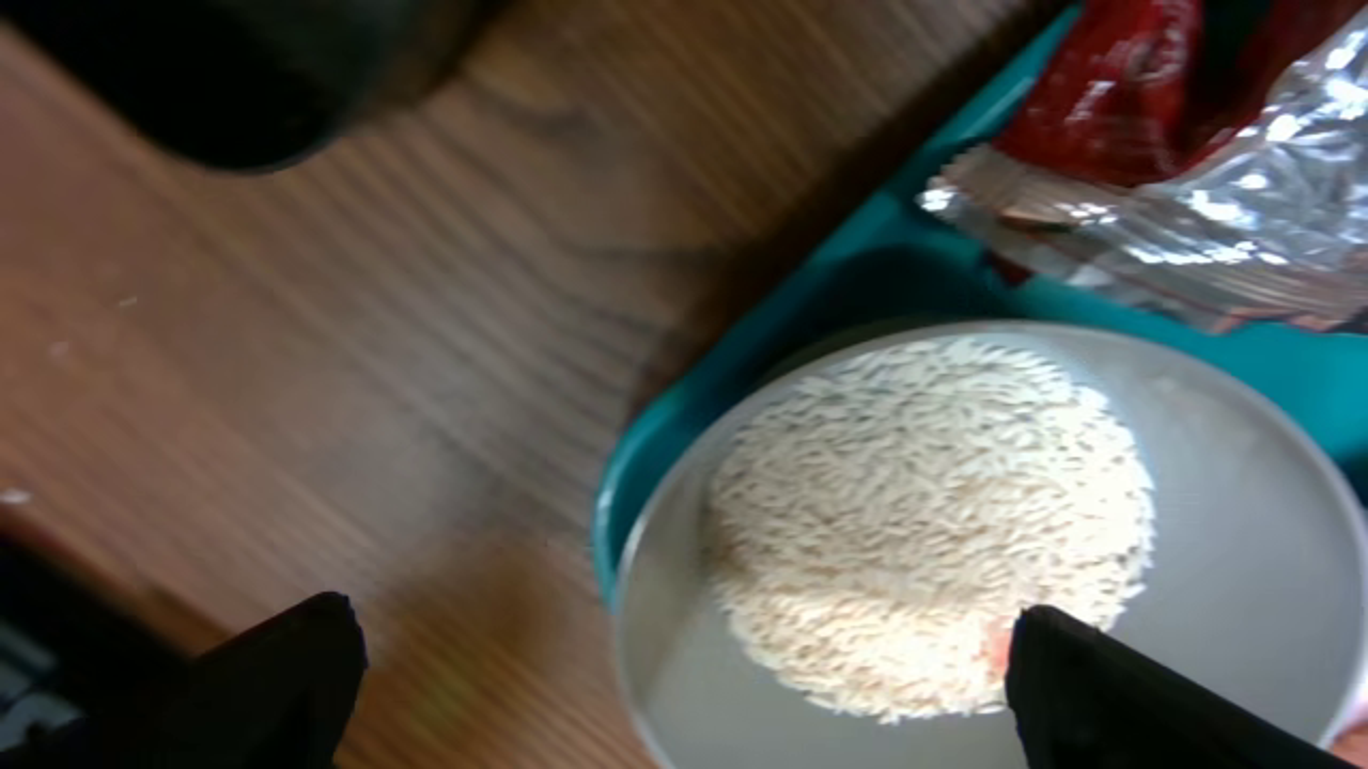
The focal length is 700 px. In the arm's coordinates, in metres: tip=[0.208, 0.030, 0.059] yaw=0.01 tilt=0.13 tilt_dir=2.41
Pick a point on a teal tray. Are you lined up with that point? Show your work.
Teal tray: pixel (894, 268)
Spot straight below the gripper: (705, 455)
Gap right in the image ≈ 0.035 m
Gap up in the image ≈ 0.039 m
Image right, in the arm's axes = (cos(yaw), sin(yaw)) = (cos(0.01), sin(0.01)) = (1.000, 0.010)
Image up, in the arm's axes = (-sin(yaw), cos(yaw)) = (-0.010, 1.000)
Move = gap right × image right + gap up × image up = 0.035 × (1.000, 0.010) + 0.039 × (-0.010, 1.000) = (0.035, 0.039) m
Target = tip + move = (0.208, 0.030) + (0.035, 0.039) = (0.243, 0.069) m
Distance to move = √(0.035² + 0.039²) = 0.052 m
Lined up (within 0.02 m)? 0.052 ≥ 0.02, so no
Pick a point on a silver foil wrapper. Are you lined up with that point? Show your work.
Silver foil wrapper: pixel (1227, 246)
Spot straight below the gripper: (705, 455)
Gap right in the image ≈ 0.077 m
Gap up in the image ≈ 0.049 m
Image right, in the arm's axes = (cos(yaw), sin(yaw)) = (cos(0.01), sin(0.01)) = (1.000, 0.010)
Image up, in the arm's axes = (-sin(yaw), cos(yaw)) = (-0.010, 1.000)
Move = gap right × image right + gap up × image up = 0.077 × (1.000, 0.010) + 0.049 × (-0.010, 1.000) = (0.077, 0.050) m
Target = tip + move = (0.208, 0.030) + (0.077, 0.050) = (0.285, 0.080) m
Distance to move = √(0.077² + 0.050²) = 0.092 m
Lined up (within 0.02 m)? 0.092 ≥ 0.02, so no
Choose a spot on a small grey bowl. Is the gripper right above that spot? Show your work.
Small grey bowl: pixel (1247, 616)
Spot straight below the gripper: (705, 455)
Gap right in the image ≈ 0.109 m
Gap up in the image ≈ -0.024 m
Image right, in the arm's axes = (cos(yaw), sin(yaw)) = (cos(0.01), sin(0.01)) = (1.000, 0.010)
Image up, in the arm's axes = (-sin(yaw), cos(yaw)) = (-0.010, 1.000)
Move = gap right × image right + gap up × image up = 0.109 × (1.000, 0.010) + (-0.024) × (-0.010, 1.000) = (0.109, -0.023) m
Target = tip + move = (0.208, 0.030) + (0.109, -0.023) = (0.317, 0.007) m
Distance to move = √(0.109² + (-0.023)²) = 0.111 m
Lined up (within 0.02 m)? 0.111 ≥ 0.02, so no
